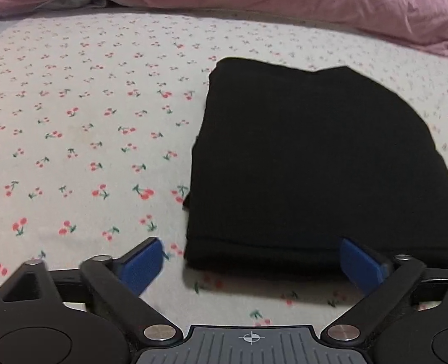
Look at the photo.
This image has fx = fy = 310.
How do the cherry-print sheet at (63, 135) and the black pants at (319, 160) compare, which is closer to the camera? -> The black pants is the nearer one.
How far off is point (236, 133) from whoever took this picture? -> 23.9cm from the camera.
checking depth order, point (50, 243) or point (86, 17) nearer the camera? -> Point (50, 243) is in front.
